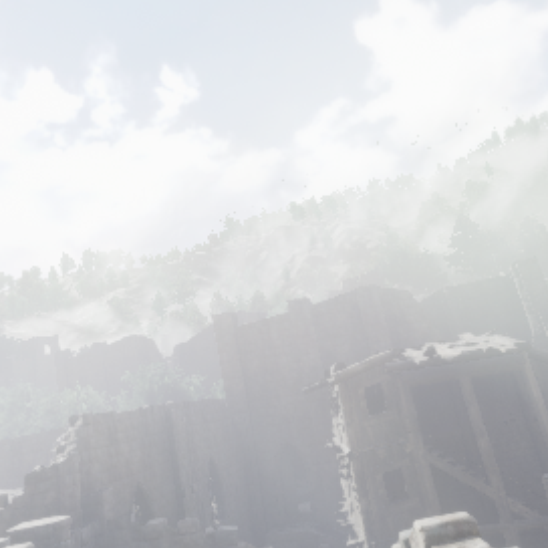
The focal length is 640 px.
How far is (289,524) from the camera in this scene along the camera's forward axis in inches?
1558

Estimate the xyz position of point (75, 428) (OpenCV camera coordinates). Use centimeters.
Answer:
(-730, 543, 2466)

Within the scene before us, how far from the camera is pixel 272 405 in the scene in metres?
41.0

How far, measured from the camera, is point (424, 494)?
24.0 m

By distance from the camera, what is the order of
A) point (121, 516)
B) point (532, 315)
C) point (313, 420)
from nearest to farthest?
point (121, 516)
point (313, 420)
point (532, 315)

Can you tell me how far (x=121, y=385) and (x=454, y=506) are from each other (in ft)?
156

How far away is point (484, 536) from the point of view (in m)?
25.8

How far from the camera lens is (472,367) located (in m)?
24.7

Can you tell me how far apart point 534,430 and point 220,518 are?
56.2 feet

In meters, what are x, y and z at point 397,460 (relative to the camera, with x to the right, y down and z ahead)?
(4.25, 6.29, 24.49)

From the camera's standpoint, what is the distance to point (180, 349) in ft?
247

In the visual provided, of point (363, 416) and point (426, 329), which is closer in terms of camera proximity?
point (363, 416)

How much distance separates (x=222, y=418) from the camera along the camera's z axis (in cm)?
3842

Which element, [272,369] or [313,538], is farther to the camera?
[272,369]

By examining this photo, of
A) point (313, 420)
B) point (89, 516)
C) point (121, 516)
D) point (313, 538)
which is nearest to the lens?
point (89, 516)

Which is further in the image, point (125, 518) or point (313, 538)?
point (313, 538)

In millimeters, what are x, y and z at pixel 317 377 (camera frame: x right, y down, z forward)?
(2435, 5847, 40204)

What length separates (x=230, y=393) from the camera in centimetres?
4137

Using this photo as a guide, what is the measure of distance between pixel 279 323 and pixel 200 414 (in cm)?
846

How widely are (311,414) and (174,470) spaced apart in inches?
440

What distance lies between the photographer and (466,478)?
2410 centimetres

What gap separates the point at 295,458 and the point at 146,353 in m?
23.2

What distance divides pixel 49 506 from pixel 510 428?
16788 mm
